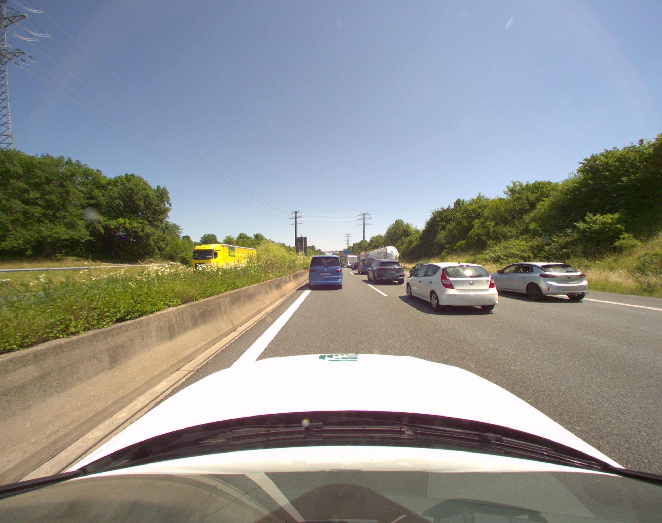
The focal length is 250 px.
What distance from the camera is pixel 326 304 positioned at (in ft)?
28.9

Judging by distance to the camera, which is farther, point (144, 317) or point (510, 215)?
point (510, 215)

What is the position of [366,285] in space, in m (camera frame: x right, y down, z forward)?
(1.96, 1.59, 15.54)

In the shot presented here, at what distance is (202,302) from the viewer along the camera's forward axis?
4.74 meters

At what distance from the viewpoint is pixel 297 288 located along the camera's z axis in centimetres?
1478

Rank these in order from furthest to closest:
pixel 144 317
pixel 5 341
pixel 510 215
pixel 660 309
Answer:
1. pixel 510 215
2. pixel 660 309
3. pixel 144 317
4. pixel 5 341

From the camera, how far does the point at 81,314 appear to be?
103 inches

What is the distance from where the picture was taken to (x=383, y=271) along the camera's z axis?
16009 mm

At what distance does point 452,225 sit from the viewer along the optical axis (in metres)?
49.8

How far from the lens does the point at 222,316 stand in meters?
5.41

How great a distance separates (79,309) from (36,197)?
55519mm

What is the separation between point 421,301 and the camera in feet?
30.4

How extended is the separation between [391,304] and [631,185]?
24.2 metres

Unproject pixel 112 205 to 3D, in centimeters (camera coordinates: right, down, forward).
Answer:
(-4488, -1075, 4980)

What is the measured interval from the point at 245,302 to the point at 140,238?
55641 mm

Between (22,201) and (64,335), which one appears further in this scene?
(22,201)

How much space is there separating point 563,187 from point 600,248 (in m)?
9.11

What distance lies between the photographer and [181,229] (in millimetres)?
75025

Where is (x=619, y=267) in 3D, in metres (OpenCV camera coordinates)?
(16.20, 0.42, 14.15)

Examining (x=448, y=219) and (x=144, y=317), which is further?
(x=448, y=219)

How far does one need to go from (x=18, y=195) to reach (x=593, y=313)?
64.3m

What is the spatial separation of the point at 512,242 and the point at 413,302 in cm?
2496

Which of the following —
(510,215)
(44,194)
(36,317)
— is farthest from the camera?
(44,194)
